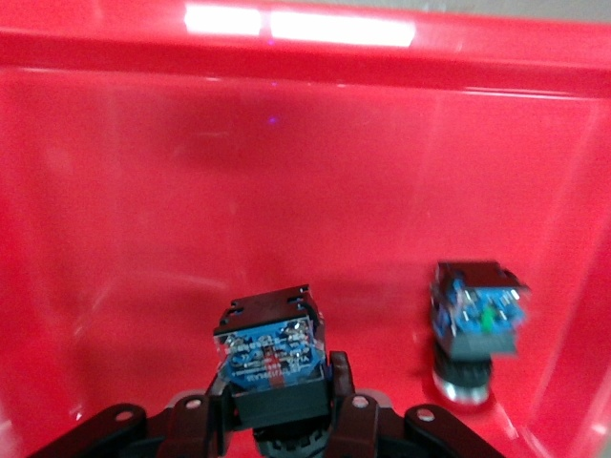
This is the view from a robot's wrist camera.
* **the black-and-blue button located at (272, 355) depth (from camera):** 0.123 meters
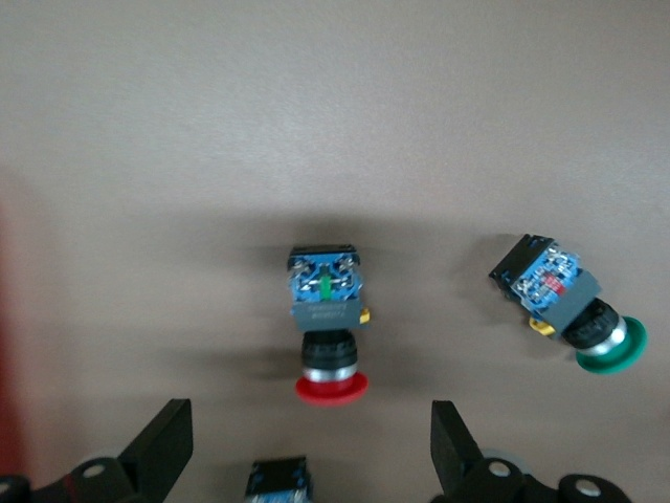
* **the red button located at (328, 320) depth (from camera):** 0.200 meters
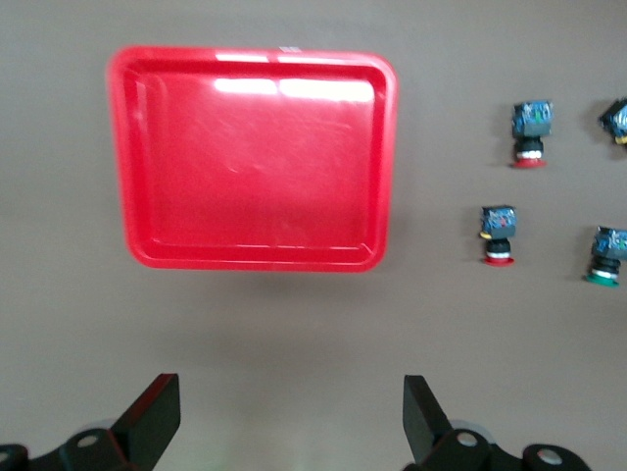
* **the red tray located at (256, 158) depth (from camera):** 0.481 meters
